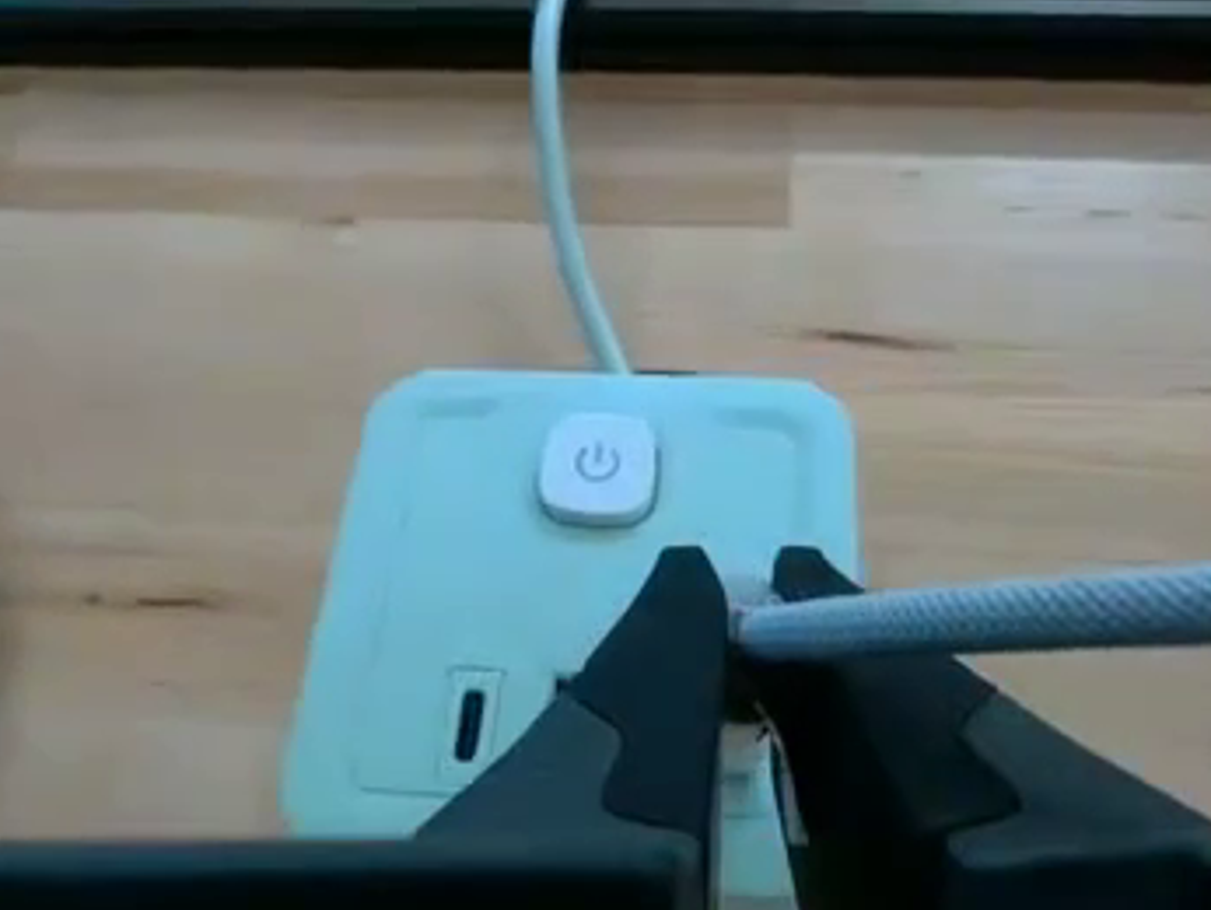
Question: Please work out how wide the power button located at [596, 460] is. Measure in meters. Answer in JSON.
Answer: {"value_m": 0.015}

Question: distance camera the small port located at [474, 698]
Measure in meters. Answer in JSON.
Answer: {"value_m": 0.131}

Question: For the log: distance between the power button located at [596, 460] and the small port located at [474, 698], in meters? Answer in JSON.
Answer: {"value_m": 0.033}

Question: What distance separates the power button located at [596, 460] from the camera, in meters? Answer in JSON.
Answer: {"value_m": 0.145}

